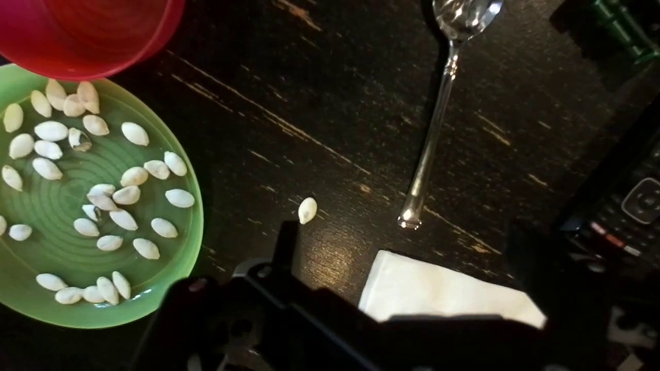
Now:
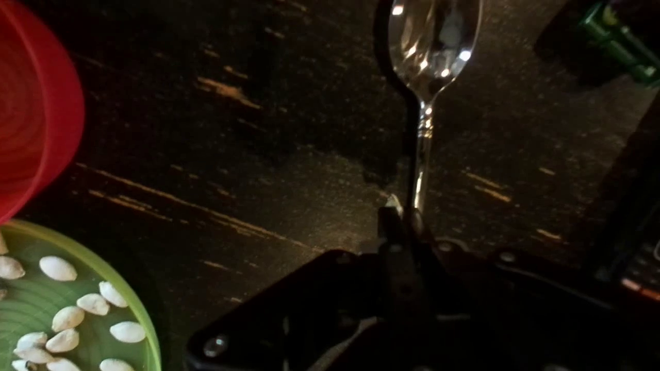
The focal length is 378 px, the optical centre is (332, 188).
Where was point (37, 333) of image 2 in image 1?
[107, 184]
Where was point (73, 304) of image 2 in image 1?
[141, 165]
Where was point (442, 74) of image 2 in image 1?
[472, 23]
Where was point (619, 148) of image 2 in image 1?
[607, 116]
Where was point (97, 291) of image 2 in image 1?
[161, 159]
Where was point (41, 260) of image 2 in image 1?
[123, 124]
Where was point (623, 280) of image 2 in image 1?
[592, 223]
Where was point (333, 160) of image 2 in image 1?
[371, 84]
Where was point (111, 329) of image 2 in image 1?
[166, 192]
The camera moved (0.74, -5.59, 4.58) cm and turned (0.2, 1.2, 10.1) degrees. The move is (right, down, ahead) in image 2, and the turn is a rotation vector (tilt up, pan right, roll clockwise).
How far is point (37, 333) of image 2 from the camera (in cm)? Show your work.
Same point in image 1: (107, 184)
Lens distortion: small
With the camera's turn undone = (107, 184) rotated by (-0.2, -1.2, -10.1) degrees = (99, 226)
Parallax in y = 226 − 333 = -107 px
Pixels from centre = 226 − 188 = 38 px
Depth = (focal length × move down − pixels from centre × move ahead) ÷ parallax = (378 × (-5.59) − 38 × 4.58) ÷ (-107) = (-2113.02 − 174.04) ÷ (-107) = -2287.06 ÷ (-107) = 21.4 cm
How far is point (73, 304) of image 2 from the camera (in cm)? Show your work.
Same point in image 1: (141, 165)
Lens distortion: small
With the camera's turn undone = (141, 165) rotated by (-0.2, -1.2, -10.1) degrees = (130, 201)
Parallax in y = 201 − 304 = -103 px
Pixels from centre = 201 − 188 = 13 px
Depth = (focal length × move down − pixels from centre × move ahead) ÷ parallax = (378 × (-5.59) − 13 × 4.58) ÷ (-103) = (-2113.02 − 59.54) ÷ (-103) = -2172.56 ÷ (-103) = 21.1 cm
